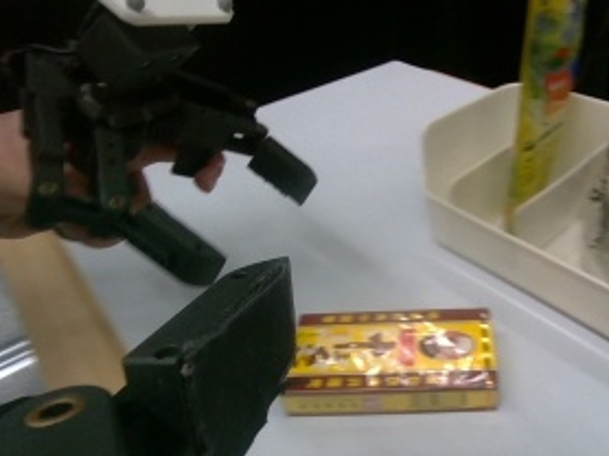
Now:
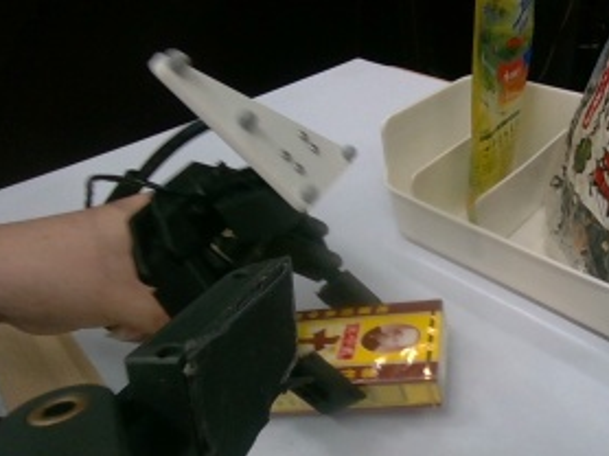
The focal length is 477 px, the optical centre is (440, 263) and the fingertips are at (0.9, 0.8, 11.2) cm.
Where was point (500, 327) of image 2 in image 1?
[532, 340]
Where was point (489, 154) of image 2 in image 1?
[531, 165]
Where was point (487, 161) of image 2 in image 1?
[528, 172]
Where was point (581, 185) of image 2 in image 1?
out of view
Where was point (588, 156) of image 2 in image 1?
out of view
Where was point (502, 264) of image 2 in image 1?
[537, 276]
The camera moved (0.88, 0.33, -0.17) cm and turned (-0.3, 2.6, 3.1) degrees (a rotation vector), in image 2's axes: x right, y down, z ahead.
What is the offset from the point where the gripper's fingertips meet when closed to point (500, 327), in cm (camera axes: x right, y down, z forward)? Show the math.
Match in image 1: (532, 340)
Lens distortion: small
Corrected for the turn = (532, 340) rotated by (0.3, -2.6, -3.1) degrees = (514, 332)
Shift in x = 514 − 500 = 14 px
Pixels from centre = 514 − 440 = 74 px
Depth = (focal length × move right − pixels from centre × move ahead) ÷ shift = (477 × 0.88 − 74 × (-0.17)) ÷ 14 = (419.76 − (-12.58)) ÷ 14 = 432.34 ÷ 14 = 30.9 cm
Right of the camera = (x − centre x) × depth ÷ focal length = (500 − 440) × 30.9 ÷ 477 = 3.9 cm
Down from the camera = (y − centre y) × depth ÷ focal length = (327 − 263) × 30.9 ÷ 477 = 4.1 cm
Offset = (right, down, depth) − fingertips = (3.9, 4.1, 30.9) − (0.9, 0.8, 11.2) = (3.0, 3.3, 19.7) cm
Would the fingertips close on that exact spot? no
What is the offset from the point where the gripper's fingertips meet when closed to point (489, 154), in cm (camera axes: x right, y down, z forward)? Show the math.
Match in image 1: (531, 165)
Lens distortion: small
Corrected for the turn = (531, 165) rotated by (0.3, -2.6, -3.1) degrees = (503, 159)
Shift in x = 503 − 489 = 14 px
Pixels from centre = 503 − 440 = 63 px
Depth = (focal length × move right − pixels from centre × move ahead) ÷ shift = (477 × 0.88 − 63 × (-0.17)) ÷ 14 = (419.76 − (-10.71)) ÷ 14 = 430.47 ÷ 14 = 30.7 cm
Right of the camera = (x − centre x) × depth ÷ focal length = (489 − 440) × 30.7 ÷ 477 = 3.2 cm
Down from the camera = (y − centre y) × depth ÷ focal length = (154 − 263) × 30.7 ÷ 477 = -7.0 cm
Offset = (right, down, depth) − fingertips = (3.2, -7.0, 30.7) − (0.9, 0.8, 11.2) = (2.3, -7.8, 19.5) cm
Would the fingertips close on that exact spot? no
